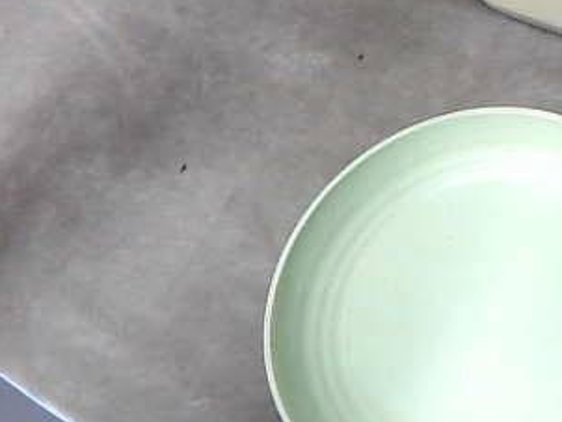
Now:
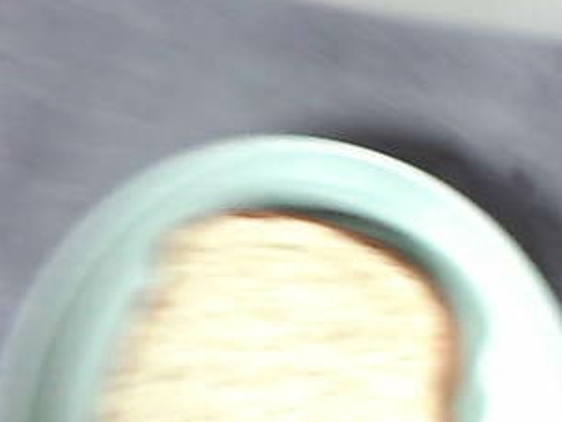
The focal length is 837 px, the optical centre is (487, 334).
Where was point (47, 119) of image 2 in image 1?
[388, 98]
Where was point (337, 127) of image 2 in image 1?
out of view
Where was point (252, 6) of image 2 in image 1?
[551, 50]
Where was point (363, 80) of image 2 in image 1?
out of view
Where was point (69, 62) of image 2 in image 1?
[413, 66]
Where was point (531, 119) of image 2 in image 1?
out of view
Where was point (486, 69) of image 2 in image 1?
out of view
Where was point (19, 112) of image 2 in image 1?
[369, 91]
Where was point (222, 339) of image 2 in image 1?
[502, 228]
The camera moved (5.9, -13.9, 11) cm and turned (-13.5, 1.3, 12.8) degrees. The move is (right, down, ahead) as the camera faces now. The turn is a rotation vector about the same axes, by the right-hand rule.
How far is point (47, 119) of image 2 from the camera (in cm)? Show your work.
Match in image 1: (388, 98)
Lens distortion: small
Corrected for the turn = (388, 98) rotated by (13.5, -1.3, -12.8) degrees = (279, -100)
Disparity in x = 279 - 47 = 232 px
Pixels from centre = 279 - 487 = -208 px
Depth = (focal length * move right - pixels from centre * move ahead) / disparity = (837 * 5.9 - (-208) * 11) / 232 = (4938.3 - (-2288)) / 232 = 7226.3 / 232 = 31.1 cm
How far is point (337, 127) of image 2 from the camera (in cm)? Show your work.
Match in image 1: out of view, so can't triangulate
Estimated depth: about 27.4 cm
